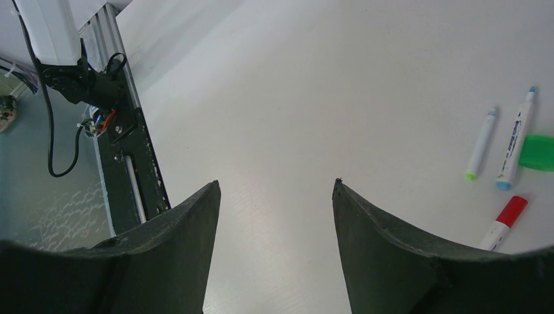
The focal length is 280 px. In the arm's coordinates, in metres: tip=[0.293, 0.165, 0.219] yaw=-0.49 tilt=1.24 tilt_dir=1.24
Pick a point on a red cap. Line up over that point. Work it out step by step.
Red cap: at (514, 207)
Where the gripper would land: (348, 221)
Error right in the picture ≈ 0.159 m
Error up in the picture ≈ 0.006 m
Picture right, in the arm's axes = (cos(yaw), sin(yaw)) = (cos(-0.49), sin(-0.49)) = (0.882, -0.471)
Picture up, in the arm's axes = (-sin(yaw), cos(yaw)) = (0.471, 0.882)
Move = error right × picture right + error up × picture up = 0.159 × (0.882, -0.471) + 0.006 × (0.471, 0.882) = (0.143, -0.070) m
Goal = tip + move = (0.293, 0.165) + (0.143, -0.070) = (0.436, 0.095) m
Length of the move = √(0.143² + (-0.070)²) = 0.159 m
Lined up already (within 0.02 m)? 0.159 ≥ 0.02, so no
